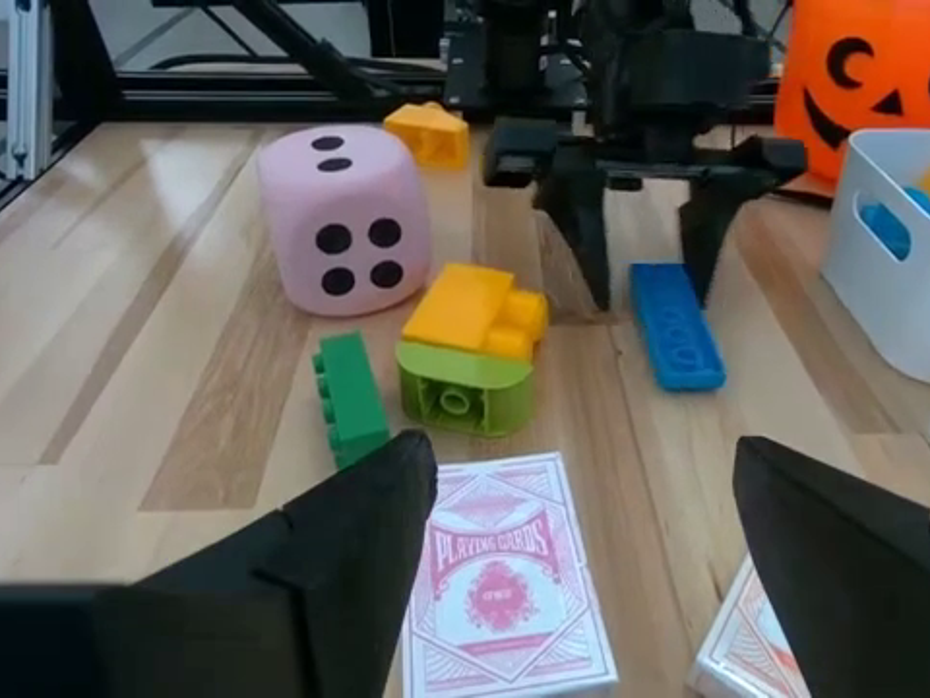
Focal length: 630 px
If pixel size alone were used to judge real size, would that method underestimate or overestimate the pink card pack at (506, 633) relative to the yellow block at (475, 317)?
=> Overestimate
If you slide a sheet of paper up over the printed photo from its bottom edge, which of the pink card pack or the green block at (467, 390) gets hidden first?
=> The pink card pack
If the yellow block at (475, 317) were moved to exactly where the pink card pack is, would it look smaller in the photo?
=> No
